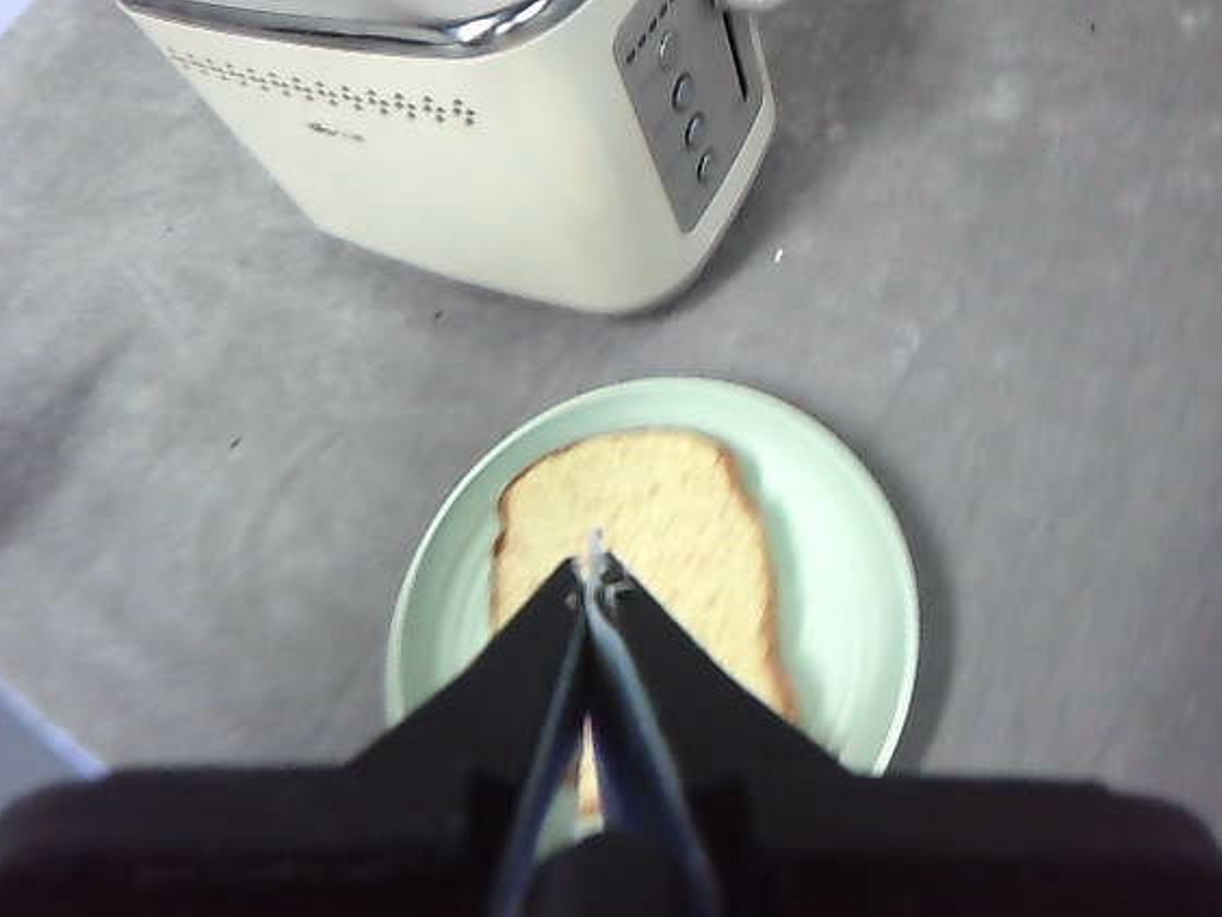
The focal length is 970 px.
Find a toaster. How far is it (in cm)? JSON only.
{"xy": [466, 115], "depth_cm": 34.7}
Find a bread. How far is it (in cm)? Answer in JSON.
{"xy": [640, 527], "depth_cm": 38.6}
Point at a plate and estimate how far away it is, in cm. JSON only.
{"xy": [856, 571], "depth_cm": 36.6}
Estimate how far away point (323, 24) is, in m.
0.34
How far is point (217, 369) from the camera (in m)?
0.54
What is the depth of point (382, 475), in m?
0.47
